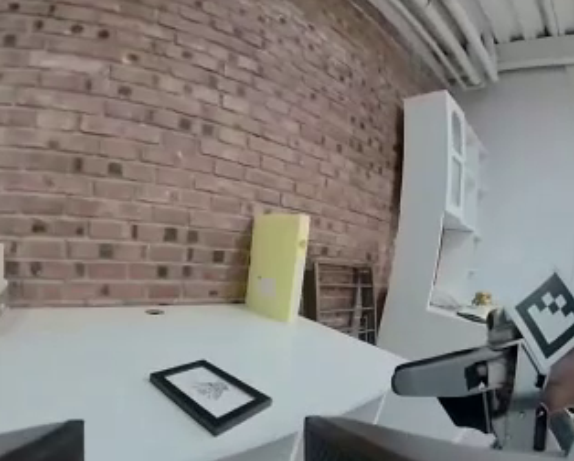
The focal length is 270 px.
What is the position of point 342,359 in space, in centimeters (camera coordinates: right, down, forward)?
(13.6, 27.9, 58.8)

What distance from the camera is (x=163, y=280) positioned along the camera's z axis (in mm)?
768

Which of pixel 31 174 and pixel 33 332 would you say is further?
pixel 31 174

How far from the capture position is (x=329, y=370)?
51.5cm

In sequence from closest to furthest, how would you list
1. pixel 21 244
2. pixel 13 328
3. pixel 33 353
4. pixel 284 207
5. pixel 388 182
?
pixel 33 353
pixel 13 328
pixel 21 244
pixel 284 207
pixel 388 182

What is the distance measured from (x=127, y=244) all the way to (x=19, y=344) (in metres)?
0.414

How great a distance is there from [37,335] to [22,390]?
21.2 centimetres

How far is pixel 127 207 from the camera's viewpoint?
2.272ft

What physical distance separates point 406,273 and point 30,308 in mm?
1670

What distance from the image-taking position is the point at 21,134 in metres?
0.493

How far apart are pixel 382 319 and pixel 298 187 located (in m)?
0.944

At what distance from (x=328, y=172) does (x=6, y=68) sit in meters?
1.197

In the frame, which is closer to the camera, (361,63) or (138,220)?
(138,220)

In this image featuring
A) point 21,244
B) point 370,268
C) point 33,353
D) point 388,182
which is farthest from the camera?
point 388,182

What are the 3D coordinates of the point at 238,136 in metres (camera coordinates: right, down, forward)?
(-0.153, -0.326, 0.946)

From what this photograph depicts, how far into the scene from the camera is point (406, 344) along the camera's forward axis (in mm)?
1435

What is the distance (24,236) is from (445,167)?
1.771 meters

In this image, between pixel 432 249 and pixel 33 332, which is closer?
pixel 33 332

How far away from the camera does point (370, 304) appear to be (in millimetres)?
1356

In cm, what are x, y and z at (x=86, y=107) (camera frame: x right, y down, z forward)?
(-50.6, -36.6, 61.0)

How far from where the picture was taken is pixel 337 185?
4.308ft

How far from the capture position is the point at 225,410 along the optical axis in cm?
29.6

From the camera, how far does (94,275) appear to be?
0.624 m
